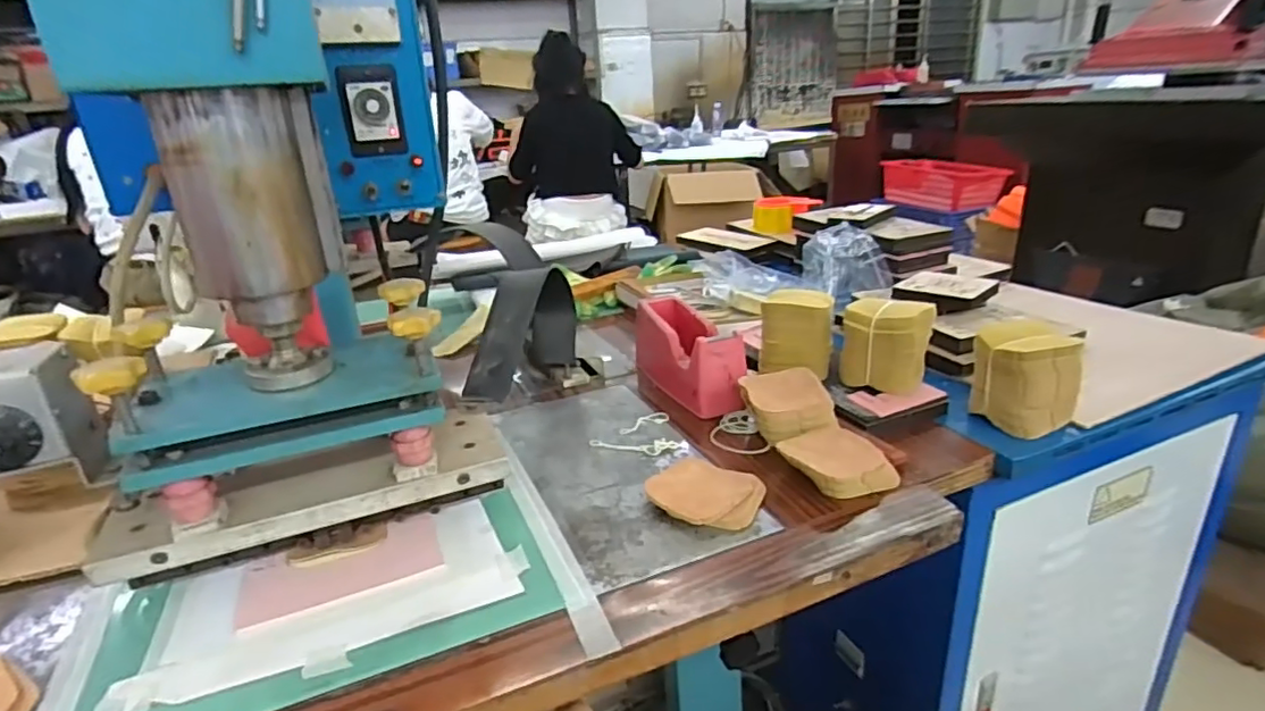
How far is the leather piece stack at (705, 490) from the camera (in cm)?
60.8
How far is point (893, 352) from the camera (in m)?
0.724
